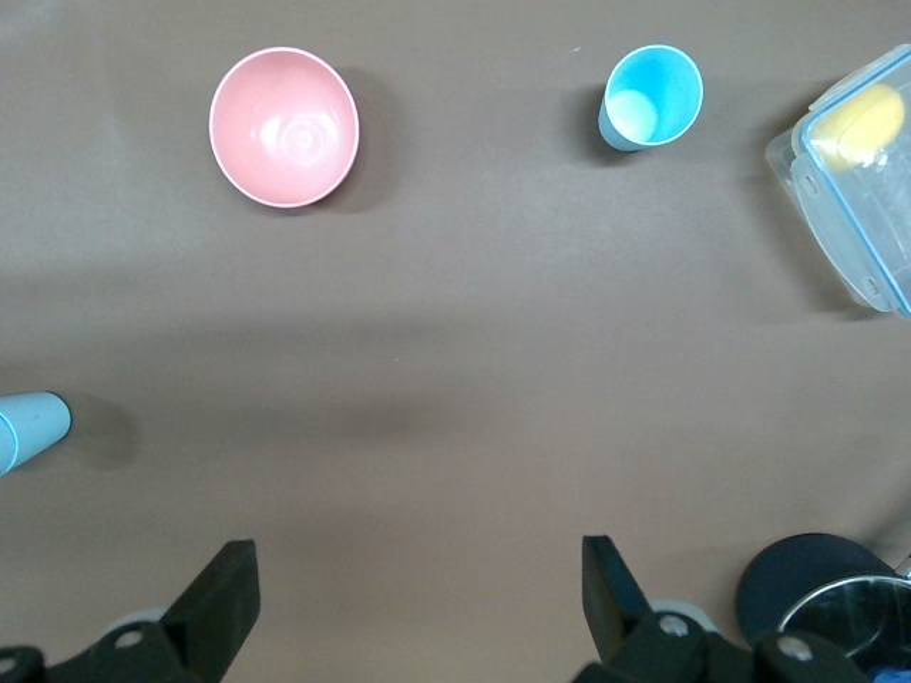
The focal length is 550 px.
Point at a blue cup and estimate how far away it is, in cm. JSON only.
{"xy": [652, 93], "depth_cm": 49.1}
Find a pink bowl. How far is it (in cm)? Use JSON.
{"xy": [282, 117], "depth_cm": 51.4}
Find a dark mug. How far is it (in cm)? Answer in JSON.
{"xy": [820, 584], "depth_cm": 49.4}
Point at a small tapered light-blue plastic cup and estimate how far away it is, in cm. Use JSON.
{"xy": [36, 420], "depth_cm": 52.9}
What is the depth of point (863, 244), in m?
0.453
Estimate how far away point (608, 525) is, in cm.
57.8
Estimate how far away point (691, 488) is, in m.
0.567
